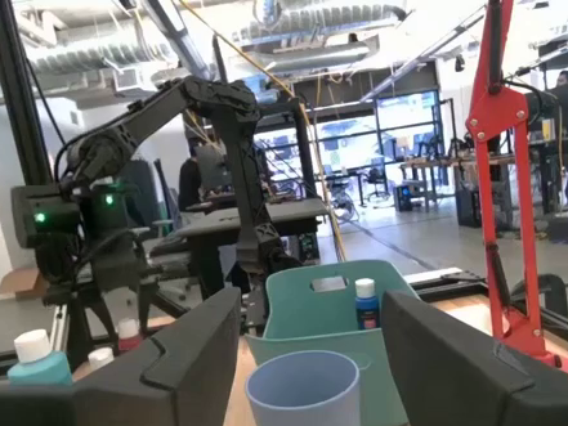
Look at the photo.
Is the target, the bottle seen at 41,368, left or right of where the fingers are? left
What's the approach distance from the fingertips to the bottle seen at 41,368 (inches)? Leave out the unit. 8.5
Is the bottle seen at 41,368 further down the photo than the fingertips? yes
